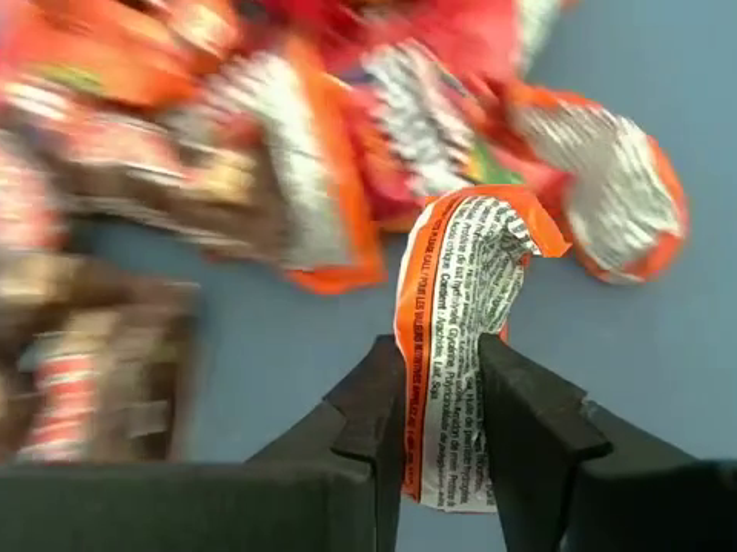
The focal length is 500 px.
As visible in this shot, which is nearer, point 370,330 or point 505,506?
point 505,506

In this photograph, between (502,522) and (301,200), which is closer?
(502,522)

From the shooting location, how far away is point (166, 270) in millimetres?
172

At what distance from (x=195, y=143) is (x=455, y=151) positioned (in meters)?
0.083

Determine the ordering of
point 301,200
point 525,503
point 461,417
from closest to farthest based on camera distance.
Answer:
1. point 525,503
2. point 461,417
3. point 301,200

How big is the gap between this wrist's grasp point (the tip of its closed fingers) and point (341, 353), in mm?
58

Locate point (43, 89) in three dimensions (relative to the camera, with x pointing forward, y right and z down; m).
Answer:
(0.183, -0.116, -0.067)

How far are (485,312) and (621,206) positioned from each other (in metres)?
0.067

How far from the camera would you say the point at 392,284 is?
16.6cm

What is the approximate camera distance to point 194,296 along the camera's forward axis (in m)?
0.169

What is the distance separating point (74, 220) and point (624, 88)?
201 millimetres

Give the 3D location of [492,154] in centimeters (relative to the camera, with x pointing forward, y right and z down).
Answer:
(14.6, 3.7, -3.6)

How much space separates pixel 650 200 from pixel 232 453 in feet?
0.470

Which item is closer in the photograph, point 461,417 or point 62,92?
point 461,417

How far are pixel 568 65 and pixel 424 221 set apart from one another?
0.123m

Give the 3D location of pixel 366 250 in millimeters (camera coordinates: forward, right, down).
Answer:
(145, 0, -7)

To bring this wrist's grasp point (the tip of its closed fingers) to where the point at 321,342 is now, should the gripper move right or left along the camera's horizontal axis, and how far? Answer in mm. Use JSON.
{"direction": "left", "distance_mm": 30}

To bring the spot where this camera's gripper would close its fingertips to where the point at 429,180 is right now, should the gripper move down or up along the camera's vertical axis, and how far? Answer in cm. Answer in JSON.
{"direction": "up", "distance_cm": 4.8}

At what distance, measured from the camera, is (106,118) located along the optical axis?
0.166 m

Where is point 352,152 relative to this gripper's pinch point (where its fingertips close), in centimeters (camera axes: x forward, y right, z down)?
(3.4, -2.0, -5.5)

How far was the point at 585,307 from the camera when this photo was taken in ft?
0.523

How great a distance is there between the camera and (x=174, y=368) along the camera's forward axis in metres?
0.150

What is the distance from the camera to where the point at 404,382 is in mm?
86

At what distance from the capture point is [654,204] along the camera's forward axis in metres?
0.133

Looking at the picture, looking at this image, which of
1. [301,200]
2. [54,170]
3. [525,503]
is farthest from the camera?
[54,170]

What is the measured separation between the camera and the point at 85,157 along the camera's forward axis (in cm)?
16.3

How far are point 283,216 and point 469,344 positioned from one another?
0.232 feet
